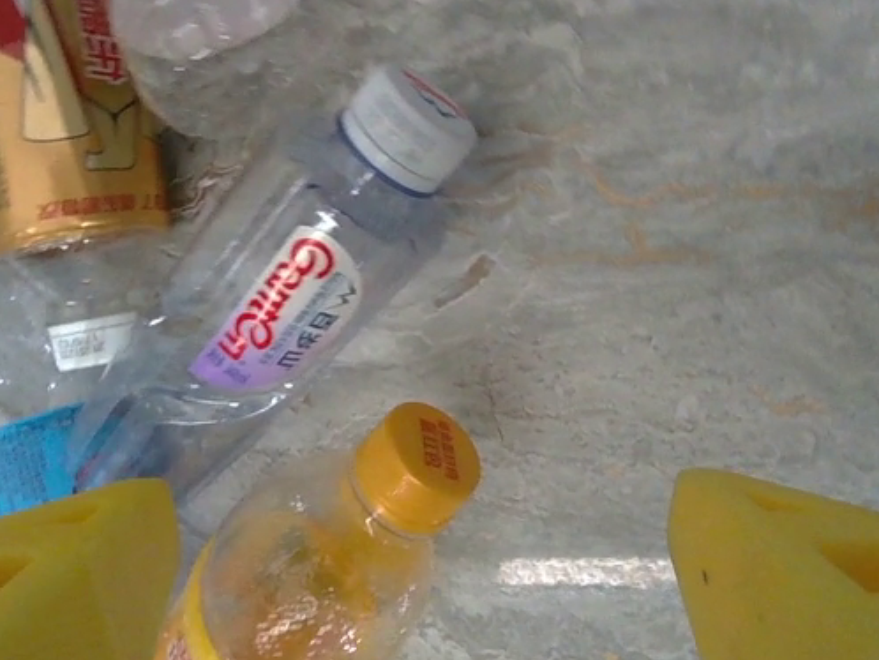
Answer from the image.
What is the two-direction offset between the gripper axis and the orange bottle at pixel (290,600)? To line the gripper up with the orange bottle at pixel (290,600) in its own frame, it should move 36 mm to the left and 101 mm down.
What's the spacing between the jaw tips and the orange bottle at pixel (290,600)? The orange bottle at pixel (290,600) is 125 mm away.
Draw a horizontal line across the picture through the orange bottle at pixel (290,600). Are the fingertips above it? Yes.
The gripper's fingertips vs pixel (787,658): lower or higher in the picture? The gripper's fingertips are higher in the picture.
